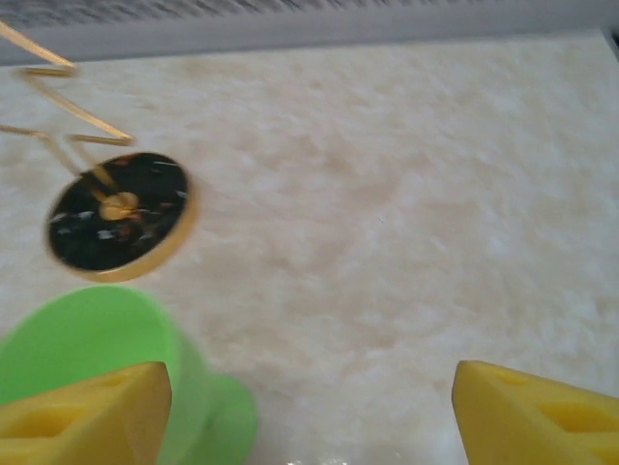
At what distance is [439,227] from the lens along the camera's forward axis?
0.359 meters

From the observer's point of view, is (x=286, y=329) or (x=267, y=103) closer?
(x=286, y=329)

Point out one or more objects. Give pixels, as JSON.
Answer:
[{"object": "green glass", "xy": [97, 339]}]

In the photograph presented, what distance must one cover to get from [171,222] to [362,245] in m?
0.185

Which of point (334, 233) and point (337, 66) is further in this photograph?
point (337, 66)

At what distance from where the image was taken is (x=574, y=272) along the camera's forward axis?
32.2cm

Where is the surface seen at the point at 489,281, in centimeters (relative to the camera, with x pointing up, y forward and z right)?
(-3.8, 32.5, 15.5)

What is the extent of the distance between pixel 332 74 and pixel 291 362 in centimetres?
37.3

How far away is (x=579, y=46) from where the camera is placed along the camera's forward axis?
480mm

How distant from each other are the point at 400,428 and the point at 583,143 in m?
0.345

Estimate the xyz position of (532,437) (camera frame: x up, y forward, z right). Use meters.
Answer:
(-0.034, 0.063, 0.037)

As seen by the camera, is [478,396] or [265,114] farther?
[265,114]

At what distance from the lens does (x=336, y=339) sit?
31.3cm

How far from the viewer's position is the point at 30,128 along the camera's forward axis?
50.8 centimetres

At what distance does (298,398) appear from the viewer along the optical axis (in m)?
0.291

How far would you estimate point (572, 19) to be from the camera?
51.1 centimetres

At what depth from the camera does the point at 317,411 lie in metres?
0.285

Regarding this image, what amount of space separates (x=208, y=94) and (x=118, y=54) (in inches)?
8.95
